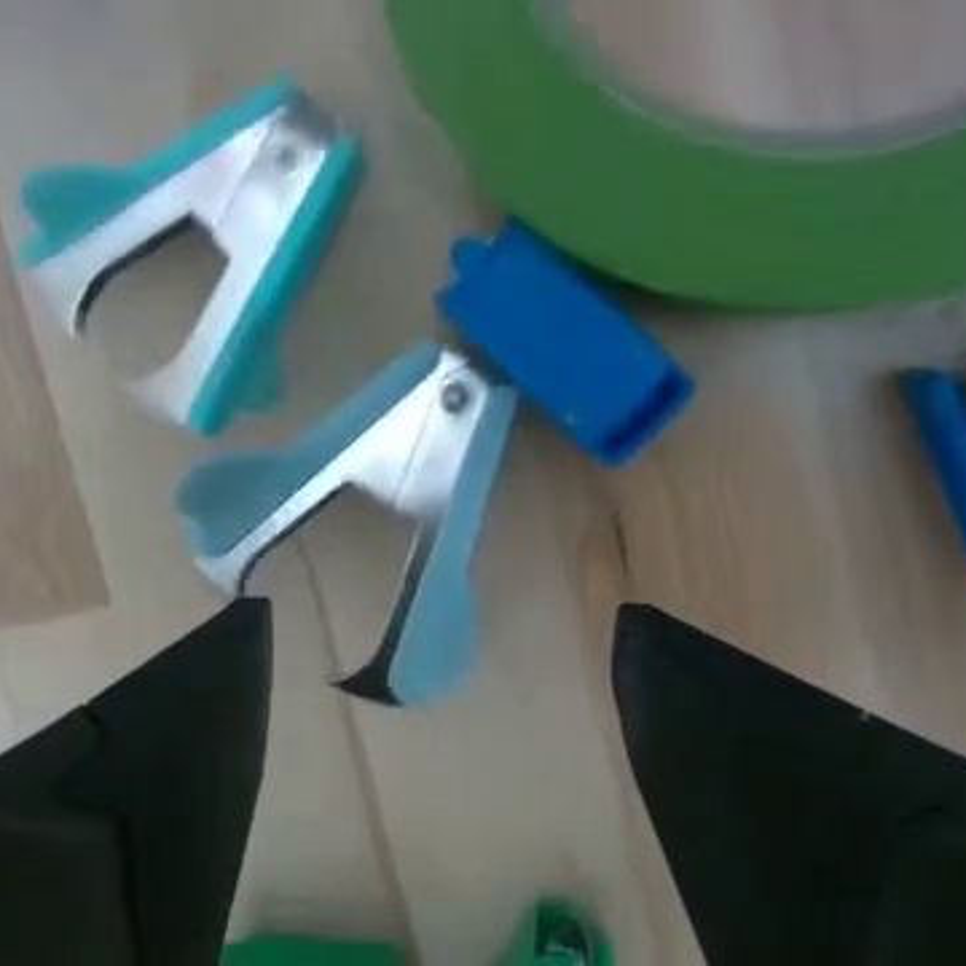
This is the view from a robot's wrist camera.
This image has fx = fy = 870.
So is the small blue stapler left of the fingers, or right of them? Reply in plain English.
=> My answer: right.
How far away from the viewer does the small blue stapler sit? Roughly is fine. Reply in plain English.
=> Somewhere near 12 centimeters.
